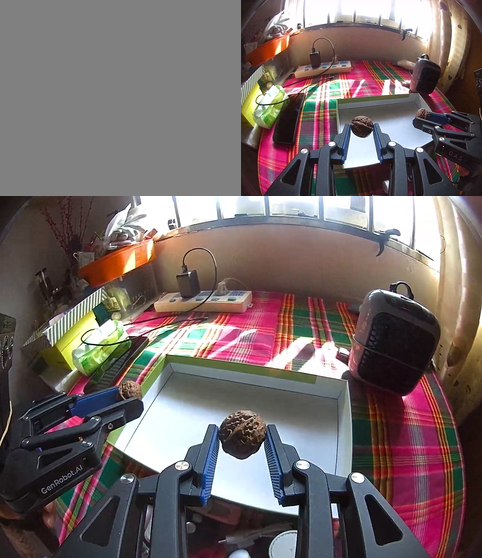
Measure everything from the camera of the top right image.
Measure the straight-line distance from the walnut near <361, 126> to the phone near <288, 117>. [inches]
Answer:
8.1
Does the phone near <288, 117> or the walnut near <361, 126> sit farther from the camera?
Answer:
phone
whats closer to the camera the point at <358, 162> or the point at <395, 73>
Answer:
point at <358, 162>
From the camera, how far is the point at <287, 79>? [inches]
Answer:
12.8
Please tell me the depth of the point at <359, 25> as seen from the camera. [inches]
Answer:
14.5
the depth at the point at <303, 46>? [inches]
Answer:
14.5
